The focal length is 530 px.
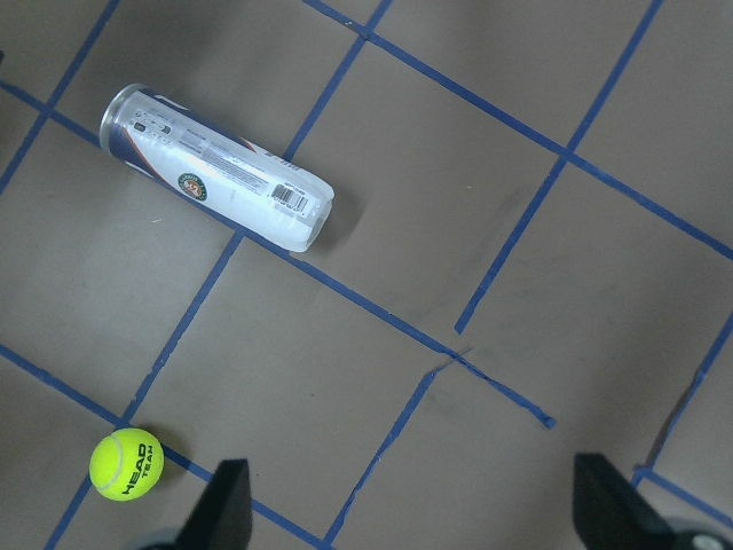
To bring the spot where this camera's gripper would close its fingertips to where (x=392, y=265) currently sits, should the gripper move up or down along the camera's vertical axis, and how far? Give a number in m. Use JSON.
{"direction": "up", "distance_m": 0.070}

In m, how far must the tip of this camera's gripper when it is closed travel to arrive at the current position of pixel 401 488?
0.42

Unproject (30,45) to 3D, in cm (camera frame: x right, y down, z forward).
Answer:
(-35.3, -24.2, 55.2)

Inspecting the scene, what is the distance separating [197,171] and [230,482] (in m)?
0.40

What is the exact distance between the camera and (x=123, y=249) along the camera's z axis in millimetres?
551

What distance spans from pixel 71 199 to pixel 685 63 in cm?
65.2

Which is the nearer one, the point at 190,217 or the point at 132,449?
the point at 132,449

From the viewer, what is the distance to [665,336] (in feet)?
1.80

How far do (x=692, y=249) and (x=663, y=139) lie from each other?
0.12 metres

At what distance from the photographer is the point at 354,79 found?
549 mm

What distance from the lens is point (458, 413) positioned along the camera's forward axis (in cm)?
54.9

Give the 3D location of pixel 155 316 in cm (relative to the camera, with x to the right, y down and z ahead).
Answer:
(-22.0, 4.1, 55.1)

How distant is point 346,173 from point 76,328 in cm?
32.3

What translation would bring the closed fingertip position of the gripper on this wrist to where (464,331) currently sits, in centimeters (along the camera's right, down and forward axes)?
(8.7, -0.1, 38.8)

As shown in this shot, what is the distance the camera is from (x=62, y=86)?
552 mm

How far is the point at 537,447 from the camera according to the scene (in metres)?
0.55

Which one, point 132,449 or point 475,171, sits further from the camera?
point 475,171

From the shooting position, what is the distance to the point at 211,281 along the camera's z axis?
0.55 m

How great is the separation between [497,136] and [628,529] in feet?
1.59

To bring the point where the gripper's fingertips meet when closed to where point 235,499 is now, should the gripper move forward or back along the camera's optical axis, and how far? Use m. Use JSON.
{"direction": "back", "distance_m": 0.030}

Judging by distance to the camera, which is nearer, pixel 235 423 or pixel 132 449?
pixel 132 449

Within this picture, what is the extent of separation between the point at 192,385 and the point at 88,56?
359mm

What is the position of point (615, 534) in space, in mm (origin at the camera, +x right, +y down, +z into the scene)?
(56, 59, 120)

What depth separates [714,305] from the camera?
547mm

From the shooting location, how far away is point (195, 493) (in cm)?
55.1
